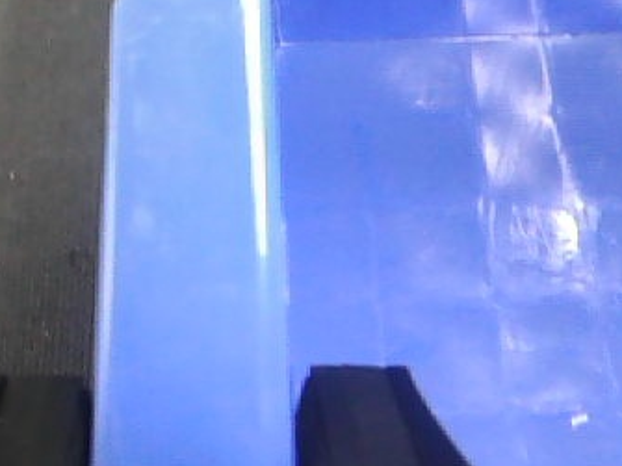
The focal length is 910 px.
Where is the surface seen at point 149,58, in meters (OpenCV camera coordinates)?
(-0.021, -0.023, 0.119)

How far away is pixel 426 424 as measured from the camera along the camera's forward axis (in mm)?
101

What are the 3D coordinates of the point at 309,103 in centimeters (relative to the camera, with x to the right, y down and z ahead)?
(-0.1, -4.4, 31.5)

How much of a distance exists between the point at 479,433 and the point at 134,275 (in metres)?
0.187

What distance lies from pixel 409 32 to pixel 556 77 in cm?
5.1

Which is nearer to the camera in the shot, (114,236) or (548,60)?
(114,236)

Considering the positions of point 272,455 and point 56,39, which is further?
point 56,39

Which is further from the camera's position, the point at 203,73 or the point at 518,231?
the point at 518,231

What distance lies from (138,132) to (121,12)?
23mm

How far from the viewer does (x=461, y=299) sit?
0.949 ft

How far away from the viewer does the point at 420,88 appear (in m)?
0.318

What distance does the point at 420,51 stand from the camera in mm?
325

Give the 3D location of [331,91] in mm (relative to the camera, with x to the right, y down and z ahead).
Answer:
(7, -48, 317)

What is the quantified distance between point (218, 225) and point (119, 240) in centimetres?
1.2

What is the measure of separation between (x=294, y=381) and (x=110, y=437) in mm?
178

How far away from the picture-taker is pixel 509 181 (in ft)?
1.009

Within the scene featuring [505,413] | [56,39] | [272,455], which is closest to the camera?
[272,455]

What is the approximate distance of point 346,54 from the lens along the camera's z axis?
32.5 cm

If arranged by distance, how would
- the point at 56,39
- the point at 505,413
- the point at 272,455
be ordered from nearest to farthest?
the point at 272,455, the point at 505,413, the point at 56,39

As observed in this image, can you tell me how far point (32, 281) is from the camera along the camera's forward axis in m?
0.334

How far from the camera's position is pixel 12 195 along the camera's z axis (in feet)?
1.145

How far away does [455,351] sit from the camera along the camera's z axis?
0.283m

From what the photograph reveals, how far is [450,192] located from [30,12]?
0.202 meters
